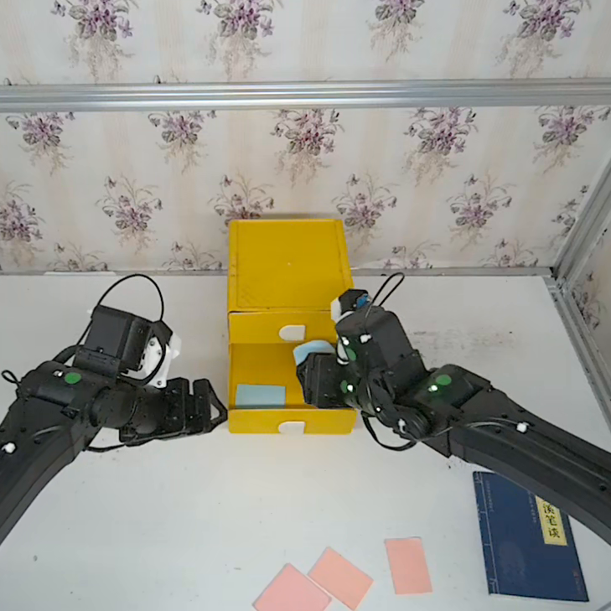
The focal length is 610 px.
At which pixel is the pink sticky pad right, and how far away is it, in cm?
(407, 561), 87.7 cm
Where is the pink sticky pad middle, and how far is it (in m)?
(335, 574), 0.866 m
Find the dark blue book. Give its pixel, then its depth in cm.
(520, 562), 86.0 cm
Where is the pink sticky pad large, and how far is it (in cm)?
(292, 602), 83.8 cm
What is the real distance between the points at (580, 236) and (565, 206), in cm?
7.4
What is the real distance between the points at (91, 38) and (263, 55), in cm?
26.1
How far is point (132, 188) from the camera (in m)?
1.131
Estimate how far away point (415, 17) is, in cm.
90.7
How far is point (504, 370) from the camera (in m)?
1.098
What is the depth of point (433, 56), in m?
0.955
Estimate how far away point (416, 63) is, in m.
0.955
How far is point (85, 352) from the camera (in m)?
0.634
